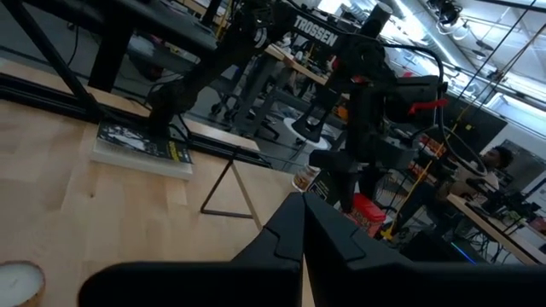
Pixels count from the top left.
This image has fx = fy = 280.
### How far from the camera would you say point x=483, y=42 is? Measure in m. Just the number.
4.864

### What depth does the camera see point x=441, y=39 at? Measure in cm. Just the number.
533.4

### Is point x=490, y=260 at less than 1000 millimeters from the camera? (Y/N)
N

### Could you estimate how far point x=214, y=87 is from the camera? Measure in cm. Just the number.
293.9

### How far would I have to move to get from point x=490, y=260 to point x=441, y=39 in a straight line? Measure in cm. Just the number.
454.4

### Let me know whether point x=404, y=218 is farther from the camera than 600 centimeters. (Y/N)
N

